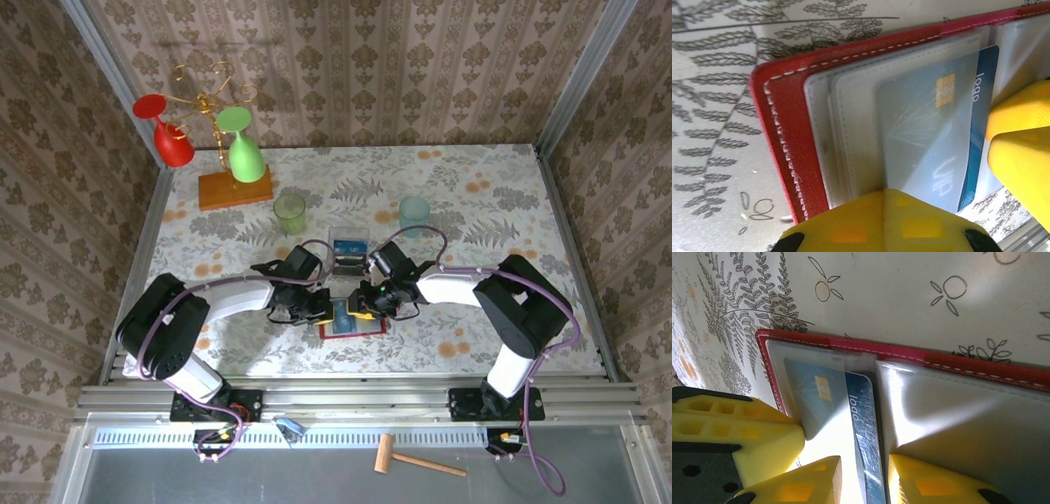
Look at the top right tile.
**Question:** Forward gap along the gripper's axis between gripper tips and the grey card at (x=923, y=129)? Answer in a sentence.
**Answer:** Measured along the approach axis, the fingertips are short of the grey card at (x=923, y=129) by 10 millimetres.

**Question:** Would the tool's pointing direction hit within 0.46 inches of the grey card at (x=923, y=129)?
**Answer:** no

